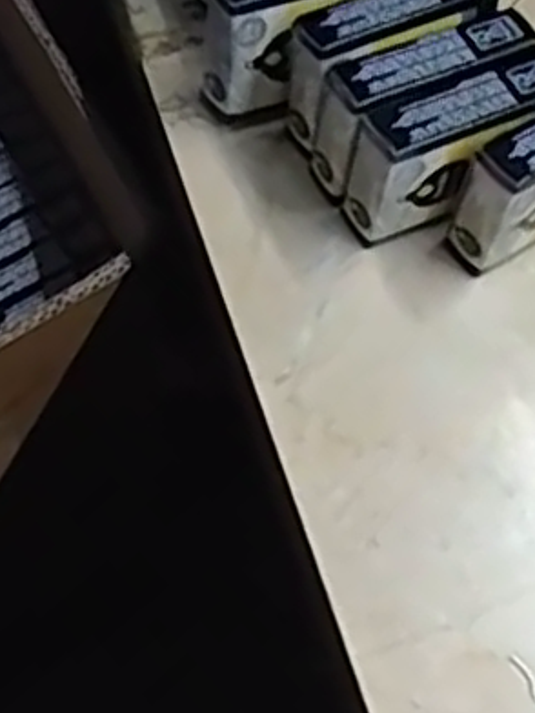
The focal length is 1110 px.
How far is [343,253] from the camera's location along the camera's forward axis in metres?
0.401

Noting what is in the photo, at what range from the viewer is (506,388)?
382 millimetres

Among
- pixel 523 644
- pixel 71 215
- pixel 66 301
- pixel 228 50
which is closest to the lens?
pixel 523 644

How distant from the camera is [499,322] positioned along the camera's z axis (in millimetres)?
393

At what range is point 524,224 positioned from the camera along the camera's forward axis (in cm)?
37.9

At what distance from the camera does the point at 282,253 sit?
400 millimetres

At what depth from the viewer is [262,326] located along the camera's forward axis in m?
0.384

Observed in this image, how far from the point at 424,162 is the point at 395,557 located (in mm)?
127

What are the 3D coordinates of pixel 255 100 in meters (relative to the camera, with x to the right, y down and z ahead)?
(-0.004, -0.095, 0.406)

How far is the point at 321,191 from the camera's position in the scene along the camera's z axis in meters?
0.409

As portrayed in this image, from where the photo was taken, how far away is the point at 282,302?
39.1 cm

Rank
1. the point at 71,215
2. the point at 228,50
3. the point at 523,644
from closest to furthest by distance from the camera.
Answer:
the point at 523,644 → the point at 228,50 → the point at 71,215

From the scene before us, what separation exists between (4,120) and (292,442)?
0.856 ft

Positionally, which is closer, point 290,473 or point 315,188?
point 290,473

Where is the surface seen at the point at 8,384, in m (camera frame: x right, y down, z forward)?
(-0.106, 0.012, 0.449)

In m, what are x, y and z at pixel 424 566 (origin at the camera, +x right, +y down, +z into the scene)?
(0.049, 0.066, 0.354)

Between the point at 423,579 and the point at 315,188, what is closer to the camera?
the point at 423,579

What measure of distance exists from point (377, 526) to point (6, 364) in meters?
0.164

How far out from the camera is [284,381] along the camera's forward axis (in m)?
0.376

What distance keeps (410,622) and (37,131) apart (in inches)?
11.78

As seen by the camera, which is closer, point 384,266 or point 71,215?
point 384,266

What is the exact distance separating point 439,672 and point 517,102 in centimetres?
18.2

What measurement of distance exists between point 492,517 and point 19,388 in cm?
20.5
